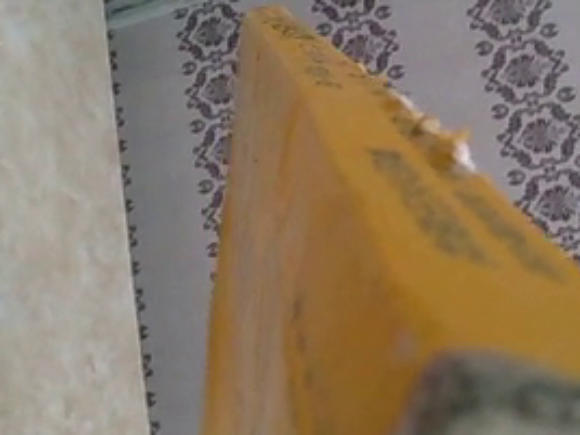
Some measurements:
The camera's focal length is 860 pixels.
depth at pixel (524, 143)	0.70 m.
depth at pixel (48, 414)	0.52 m.
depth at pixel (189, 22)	0.82 m.
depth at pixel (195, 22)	0.82 m.
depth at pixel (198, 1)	0.83 m.
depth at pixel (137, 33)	0.84 m.
